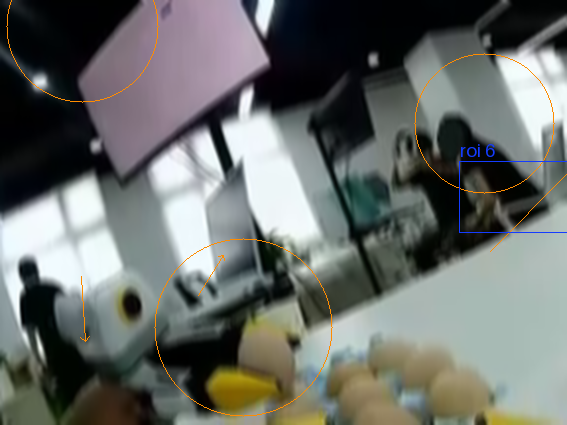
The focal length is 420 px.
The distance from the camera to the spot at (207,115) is 0.915 meters.
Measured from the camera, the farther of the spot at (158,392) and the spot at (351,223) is the spot at (351,223).
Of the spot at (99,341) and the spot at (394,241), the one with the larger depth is the spot at (394,241).
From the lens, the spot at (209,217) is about 1.135 meters away.
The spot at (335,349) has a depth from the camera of 0.577 meters.
